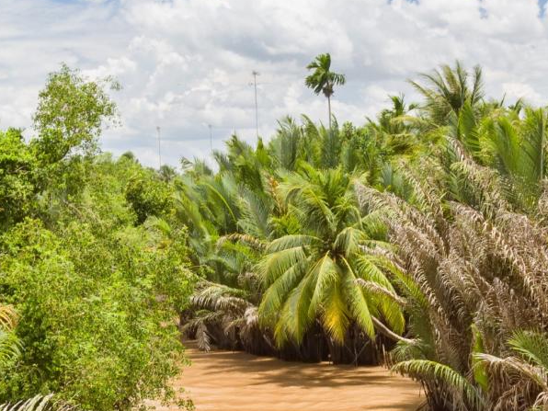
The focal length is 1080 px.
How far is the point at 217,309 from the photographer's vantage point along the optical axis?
30078 millimetres

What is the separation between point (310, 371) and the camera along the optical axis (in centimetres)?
2647

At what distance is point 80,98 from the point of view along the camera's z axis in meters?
23.9

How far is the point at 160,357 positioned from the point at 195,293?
13824 millimetres

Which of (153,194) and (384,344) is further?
(153,194)

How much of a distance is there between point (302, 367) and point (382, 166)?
553 cm

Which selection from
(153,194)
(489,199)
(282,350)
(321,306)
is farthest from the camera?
(153,194)

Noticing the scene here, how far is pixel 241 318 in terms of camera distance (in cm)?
2791

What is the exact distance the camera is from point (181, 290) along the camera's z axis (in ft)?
56.6

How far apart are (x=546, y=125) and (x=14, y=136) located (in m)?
10.9

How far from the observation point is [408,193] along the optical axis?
24278 mm

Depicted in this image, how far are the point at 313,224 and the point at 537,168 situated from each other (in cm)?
934

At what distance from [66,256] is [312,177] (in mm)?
11715

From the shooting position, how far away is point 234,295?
29048 millimetres

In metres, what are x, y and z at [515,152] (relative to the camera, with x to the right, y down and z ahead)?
(3.62, -0.80, 16.15)

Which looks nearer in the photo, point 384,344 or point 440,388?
point 440,388

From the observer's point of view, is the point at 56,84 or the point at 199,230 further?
the point at 199,230

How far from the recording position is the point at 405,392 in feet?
71.1

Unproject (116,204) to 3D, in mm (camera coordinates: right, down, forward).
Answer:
(-3789, -22, 25859)

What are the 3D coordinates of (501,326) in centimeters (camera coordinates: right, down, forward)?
(292, 156, 1384)

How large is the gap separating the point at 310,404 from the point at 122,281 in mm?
7760

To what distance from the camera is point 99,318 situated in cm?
1309

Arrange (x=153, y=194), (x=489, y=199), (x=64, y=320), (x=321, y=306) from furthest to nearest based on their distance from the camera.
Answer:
(x=153, y=194) > (x=321, y=306) > (x=489, y=199) > (x=64, y=320)
